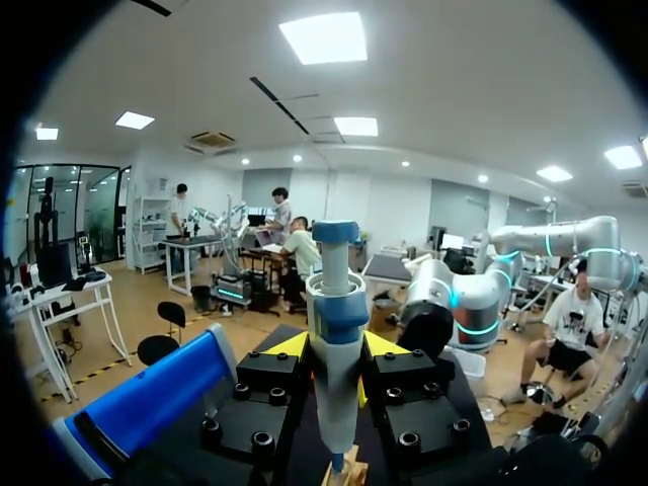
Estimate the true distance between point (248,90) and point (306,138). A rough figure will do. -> Approximately 6 ft.
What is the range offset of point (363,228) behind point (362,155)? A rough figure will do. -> Approximately 4 ft.
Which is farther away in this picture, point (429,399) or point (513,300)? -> Point (513,300).
